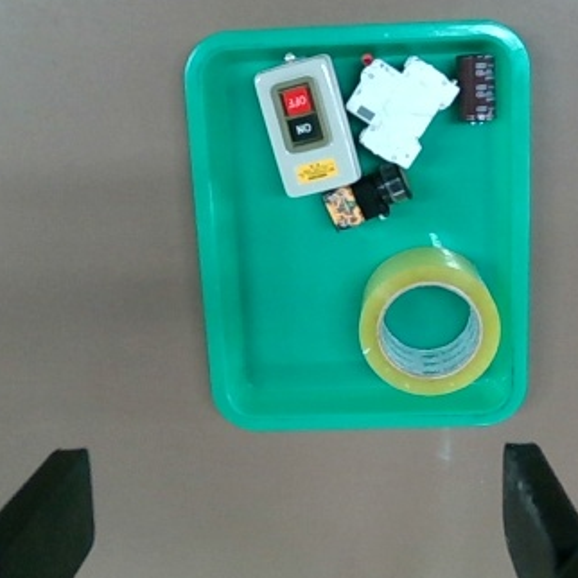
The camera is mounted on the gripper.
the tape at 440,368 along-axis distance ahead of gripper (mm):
394
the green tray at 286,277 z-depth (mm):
592
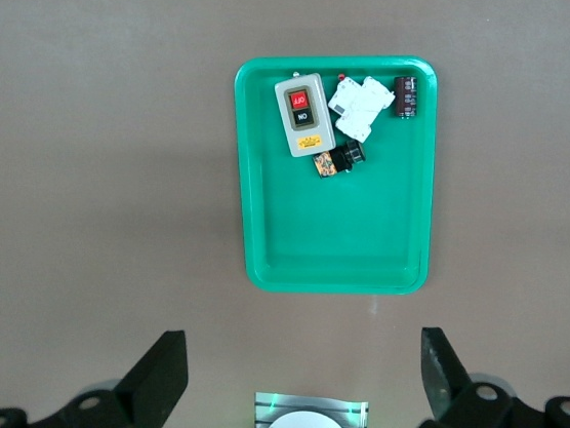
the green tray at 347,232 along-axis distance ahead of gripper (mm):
423
